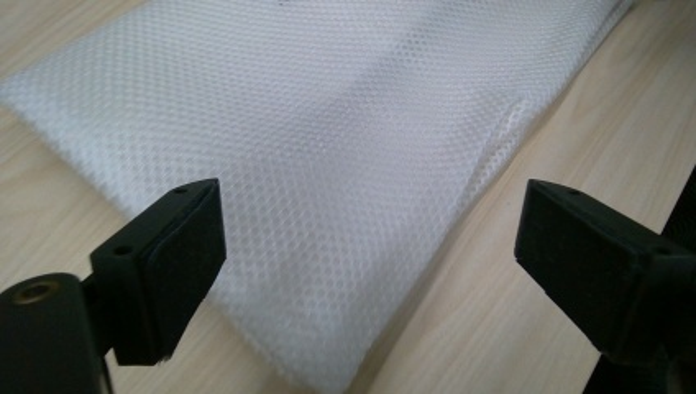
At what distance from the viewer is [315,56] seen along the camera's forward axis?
0.197m

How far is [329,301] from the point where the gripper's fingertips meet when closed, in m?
0.061

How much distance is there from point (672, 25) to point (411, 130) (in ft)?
0.631

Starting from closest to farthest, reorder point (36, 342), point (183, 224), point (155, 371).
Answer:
point (36, 342) → point (183, 224) → point (155, 371)

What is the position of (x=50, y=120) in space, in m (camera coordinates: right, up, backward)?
(-0.145, 0.037, -0.172)

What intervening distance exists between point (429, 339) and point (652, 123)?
17.7cm

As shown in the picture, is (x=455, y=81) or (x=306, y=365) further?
(x=455, y=81)

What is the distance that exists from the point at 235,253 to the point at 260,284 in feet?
0.059

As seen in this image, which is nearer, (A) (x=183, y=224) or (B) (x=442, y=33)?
(A) (x=183, y=224)

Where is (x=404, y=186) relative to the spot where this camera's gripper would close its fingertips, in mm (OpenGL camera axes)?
(18, 7, -63)

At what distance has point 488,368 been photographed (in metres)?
0.151

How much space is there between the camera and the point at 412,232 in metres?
0.167

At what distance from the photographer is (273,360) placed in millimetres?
146

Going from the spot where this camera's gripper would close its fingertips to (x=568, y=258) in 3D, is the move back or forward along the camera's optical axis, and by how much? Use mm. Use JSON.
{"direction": "back", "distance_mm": 31}

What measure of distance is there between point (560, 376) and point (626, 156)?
12.2 cm

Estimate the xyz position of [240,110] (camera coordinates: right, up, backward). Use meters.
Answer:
(-0.055, 0.044, -0.183)

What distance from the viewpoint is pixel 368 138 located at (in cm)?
18.3

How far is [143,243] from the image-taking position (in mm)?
67

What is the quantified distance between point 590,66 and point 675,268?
193 mm

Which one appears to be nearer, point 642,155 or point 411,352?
point 411,352

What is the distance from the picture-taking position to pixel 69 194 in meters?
0.165

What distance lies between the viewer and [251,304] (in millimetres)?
152

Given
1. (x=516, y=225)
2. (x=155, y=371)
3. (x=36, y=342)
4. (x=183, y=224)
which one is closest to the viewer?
(x=36, y=342)

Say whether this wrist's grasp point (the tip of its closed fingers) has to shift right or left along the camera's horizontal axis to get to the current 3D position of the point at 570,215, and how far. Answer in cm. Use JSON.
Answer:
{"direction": "right", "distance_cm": 4.0}

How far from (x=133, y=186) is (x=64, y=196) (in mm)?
33

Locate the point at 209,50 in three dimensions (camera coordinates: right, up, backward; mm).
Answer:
(-76, 81, -195)

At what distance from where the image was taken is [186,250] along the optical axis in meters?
0.078
